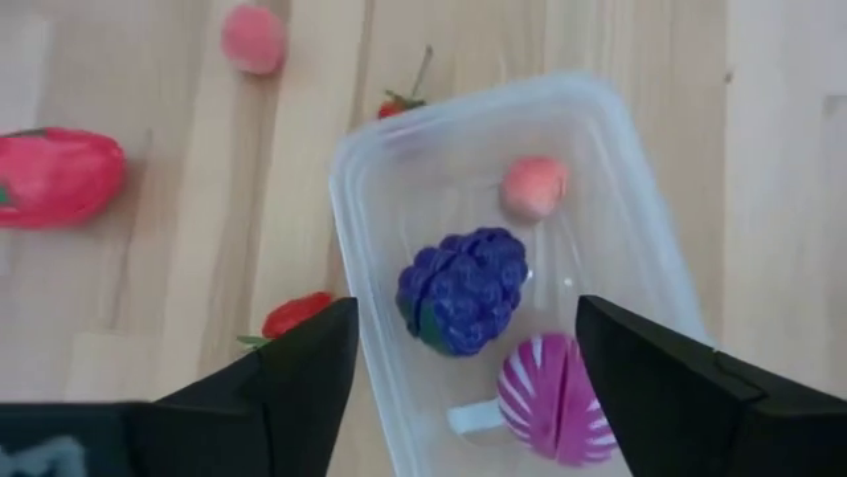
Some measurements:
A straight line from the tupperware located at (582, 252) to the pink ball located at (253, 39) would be 19.7 centimetres long.
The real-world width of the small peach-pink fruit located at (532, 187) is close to 2.9 centimetres.
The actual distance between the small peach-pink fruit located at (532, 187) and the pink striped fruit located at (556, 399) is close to 8.9 centimetres.
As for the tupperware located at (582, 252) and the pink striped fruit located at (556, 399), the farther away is the tupperware.
